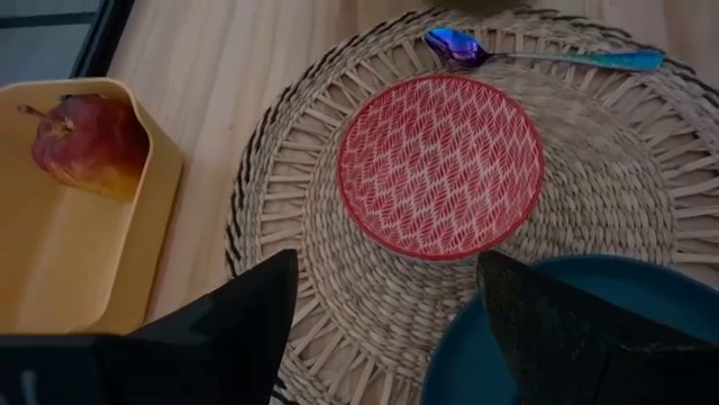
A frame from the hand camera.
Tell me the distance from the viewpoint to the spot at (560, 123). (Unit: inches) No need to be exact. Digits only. 11
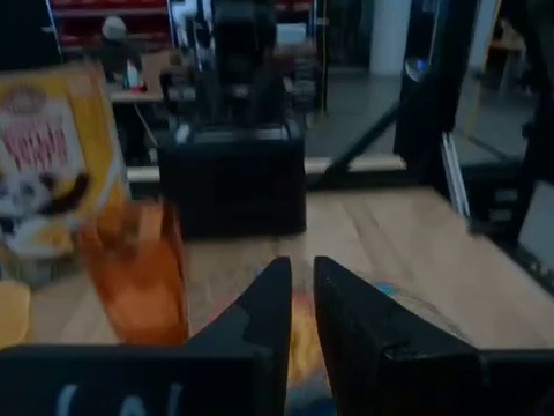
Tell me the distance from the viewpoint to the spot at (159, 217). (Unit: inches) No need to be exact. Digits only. 13
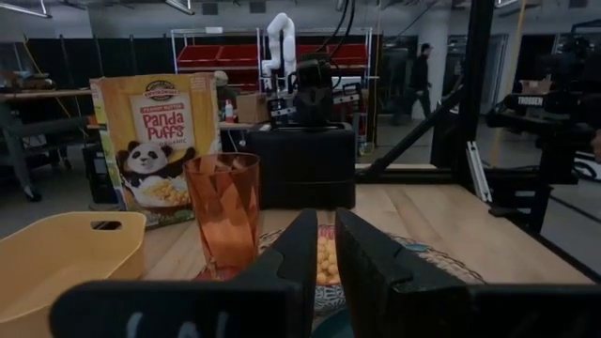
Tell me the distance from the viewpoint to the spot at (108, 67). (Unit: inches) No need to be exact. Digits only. 173
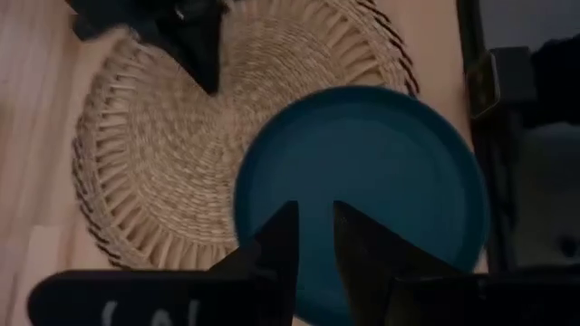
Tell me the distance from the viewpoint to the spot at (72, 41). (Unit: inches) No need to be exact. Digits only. 15
